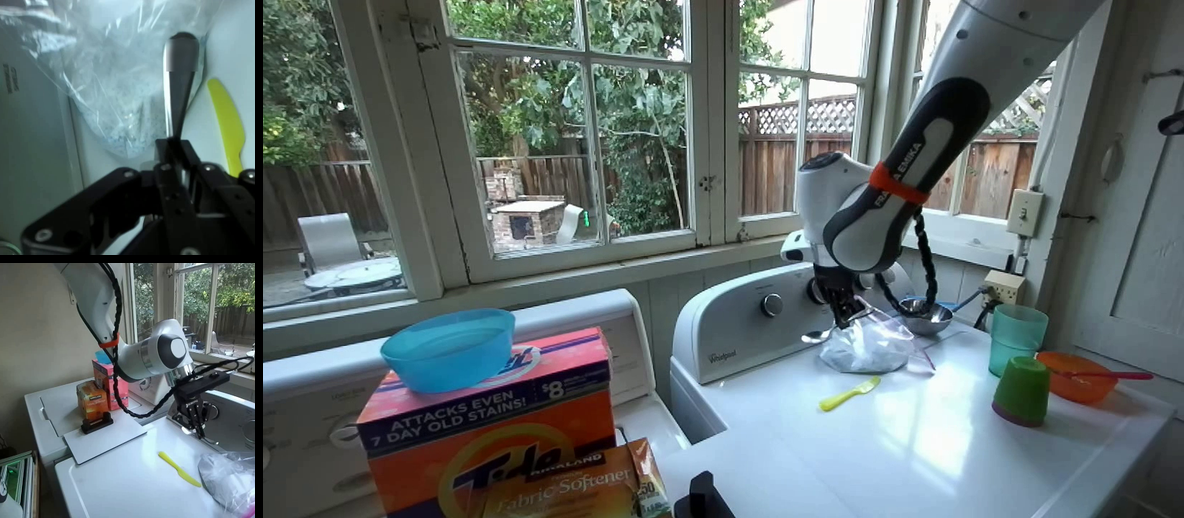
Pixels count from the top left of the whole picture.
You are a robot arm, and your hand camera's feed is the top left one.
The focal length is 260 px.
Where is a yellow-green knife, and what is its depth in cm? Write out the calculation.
Location: (228, 120)
Edge pixels: (219, 128), (242, 123)
Span in the image = sqrt((242 - 219)**2 + (128 - 123)**2) = 24 px
Physical span ~ 2.3 cm
Distance = focal length * physical span / span in the image = 260 * 2.3 / 24 = 24.9 cm
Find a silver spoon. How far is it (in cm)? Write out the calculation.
Location: (181, 85)
Edge pixels: (170, 137), (183, 32)
Span in the image = sqrt((183 - 170)**2 + (137 - 32)**2) = 106 px
Physical span ~ 6.8 cm
Distance = focal length * physical span / span in the image = 260 * 6.8 / 106 = 16.7 cm
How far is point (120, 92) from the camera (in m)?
0.260
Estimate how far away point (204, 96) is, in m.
0.274
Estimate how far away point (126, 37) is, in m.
0.253
